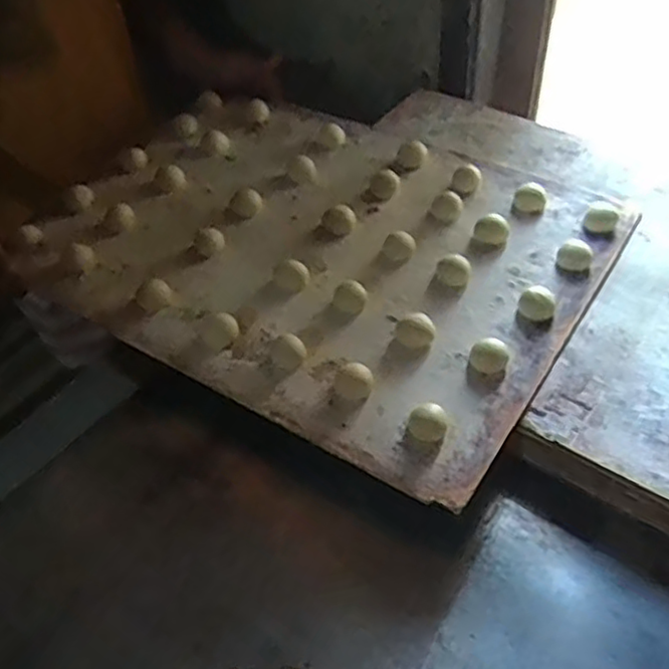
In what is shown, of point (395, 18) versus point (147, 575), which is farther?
point (395, 18)

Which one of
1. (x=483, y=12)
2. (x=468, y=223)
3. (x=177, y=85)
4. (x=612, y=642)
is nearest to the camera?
(x=612, y=642)

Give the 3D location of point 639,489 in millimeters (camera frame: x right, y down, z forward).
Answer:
(235, 119, 536)

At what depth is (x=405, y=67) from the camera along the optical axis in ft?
3.464

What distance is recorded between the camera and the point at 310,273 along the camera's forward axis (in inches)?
28.32

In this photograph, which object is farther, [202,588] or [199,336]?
[199,336]

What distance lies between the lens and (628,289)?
682 millimetres

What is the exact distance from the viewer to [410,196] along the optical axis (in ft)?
2.540

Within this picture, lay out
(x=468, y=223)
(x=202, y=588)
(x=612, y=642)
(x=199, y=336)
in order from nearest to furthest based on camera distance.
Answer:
(x=612, y=642) → (x=202, y=588) → (x=199, y=336) → (x=468, y=223)

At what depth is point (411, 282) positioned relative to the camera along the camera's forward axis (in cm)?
68.7

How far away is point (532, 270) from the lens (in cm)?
69.5

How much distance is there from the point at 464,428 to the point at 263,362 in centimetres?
19.0

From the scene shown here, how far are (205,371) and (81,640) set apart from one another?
241mm

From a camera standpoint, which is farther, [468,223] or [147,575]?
[468,223]

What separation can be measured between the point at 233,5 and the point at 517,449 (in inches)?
35.92

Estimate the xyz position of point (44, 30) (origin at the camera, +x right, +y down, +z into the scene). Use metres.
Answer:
(-0.389, -0.408, 0.931)

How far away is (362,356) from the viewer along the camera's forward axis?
633 mm

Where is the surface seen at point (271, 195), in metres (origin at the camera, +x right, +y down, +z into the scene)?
(-0.073, -0.162, 0.811)

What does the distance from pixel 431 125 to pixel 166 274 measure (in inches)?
15.99

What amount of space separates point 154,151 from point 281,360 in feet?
1.375

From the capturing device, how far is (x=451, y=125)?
904 mm

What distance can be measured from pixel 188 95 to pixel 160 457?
807mm

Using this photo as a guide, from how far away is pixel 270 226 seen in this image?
76.2 centimetres
